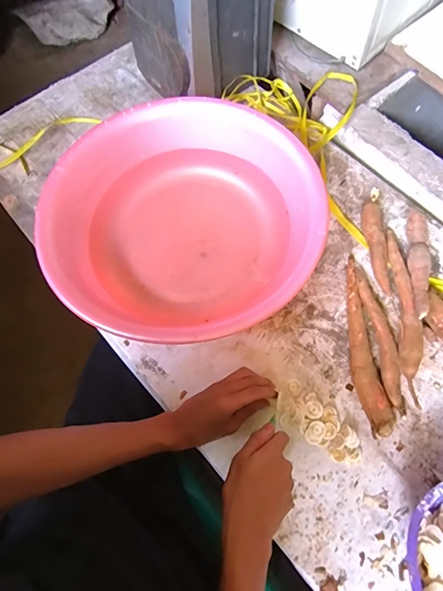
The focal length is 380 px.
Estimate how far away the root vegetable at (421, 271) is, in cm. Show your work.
Edge pixels: (412, 210), (427, 315)
Real size ≈ 17.0 cm
Apparent size = √((427 − 412)² + (315 − 210)²) = 106 px
Distance from the camera = focal length × real size / apparent size = 380 × 17.0 / 106 = 60.9 cm
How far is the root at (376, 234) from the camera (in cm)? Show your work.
Edge pixels: (373, 187), (389, 294)
Real size ≈ 18.1 cm
Apparent size = √((389 − 373)² + (294 − 187)²) = 108 px
Distance from the camera = focal length × real size / apparent size = 380 × 18.1 / 108 = 63.7 cm
